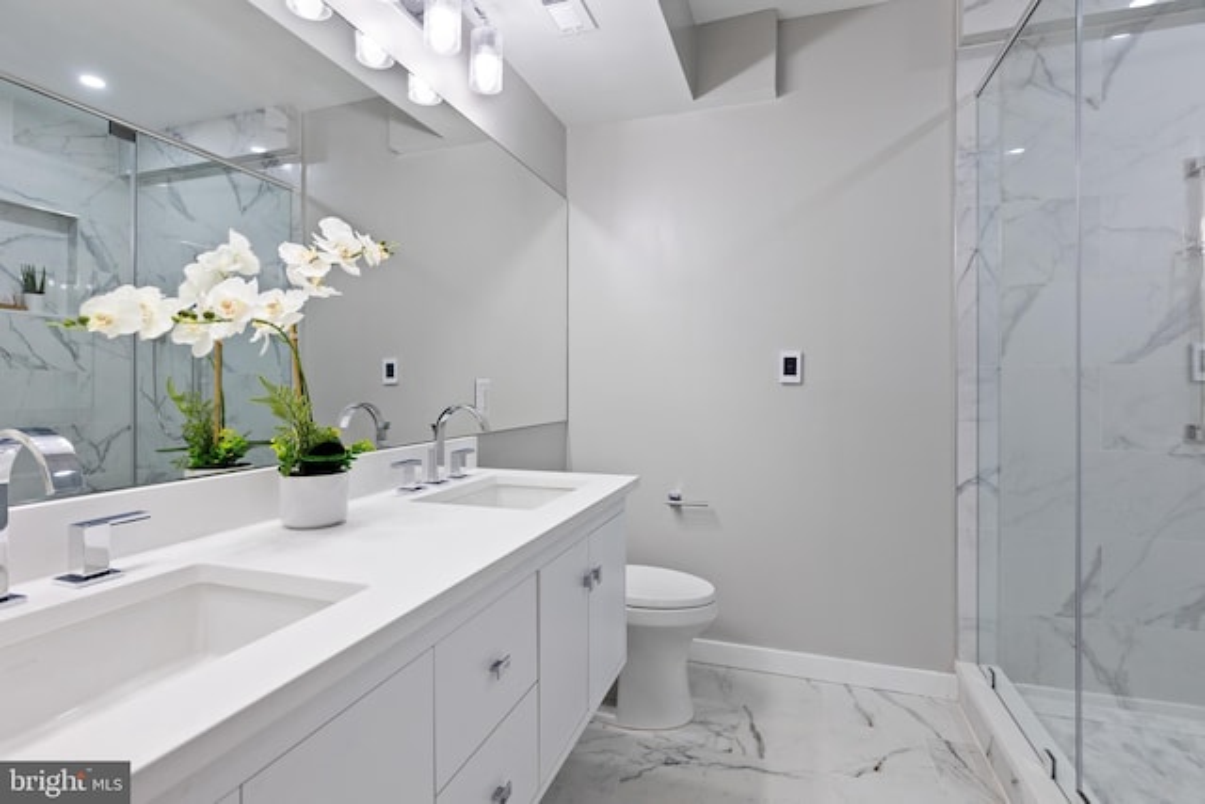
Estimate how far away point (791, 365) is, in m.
2.38
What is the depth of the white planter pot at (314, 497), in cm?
114.1
